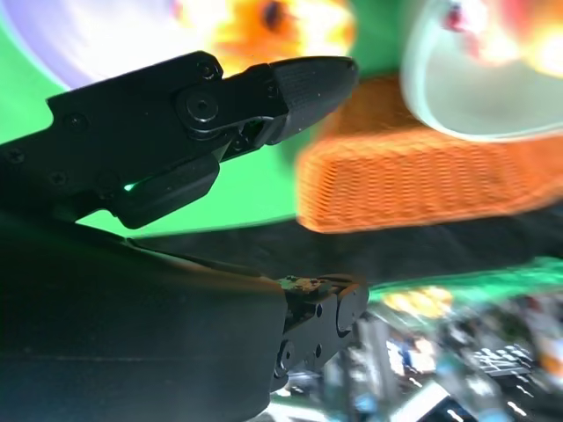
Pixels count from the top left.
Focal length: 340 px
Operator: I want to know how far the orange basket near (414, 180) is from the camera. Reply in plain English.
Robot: Looks like 39.0 cm.
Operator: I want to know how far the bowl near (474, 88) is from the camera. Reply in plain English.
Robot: Looks like 22.6 cm.
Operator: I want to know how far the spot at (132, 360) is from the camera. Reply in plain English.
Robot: Looks like 5.4 cm.
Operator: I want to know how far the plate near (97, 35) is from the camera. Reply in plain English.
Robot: Looks like 21.4 cm.
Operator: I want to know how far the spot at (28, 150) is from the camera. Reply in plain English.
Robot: Looks like 6.1 cm.
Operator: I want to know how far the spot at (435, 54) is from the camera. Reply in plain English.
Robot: Looks like 21.7 cm.
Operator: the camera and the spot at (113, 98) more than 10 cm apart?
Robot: Nope
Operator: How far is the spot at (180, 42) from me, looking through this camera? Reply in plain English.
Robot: Roughly 22.5 cm.
